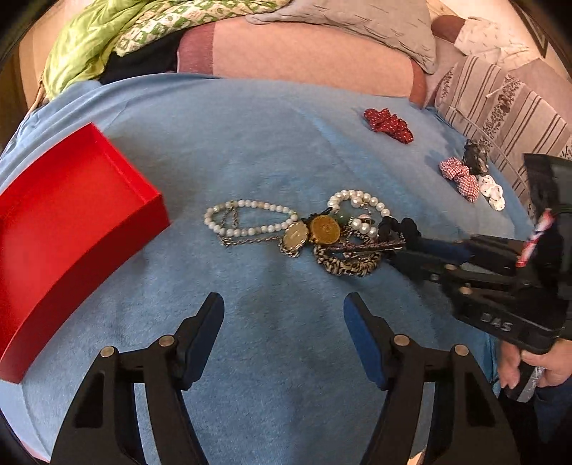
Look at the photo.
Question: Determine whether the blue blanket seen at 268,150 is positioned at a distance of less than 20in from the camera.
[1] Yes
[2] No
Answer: [1] Yes

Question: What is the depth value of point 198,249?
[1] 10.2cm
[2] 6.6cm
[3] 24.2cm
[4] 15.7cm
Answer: [4] 15.7cm

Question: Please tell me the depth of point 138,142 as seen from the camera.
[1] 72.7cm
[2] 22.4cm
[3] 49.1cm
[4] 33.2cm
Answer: [2] 22.4cm

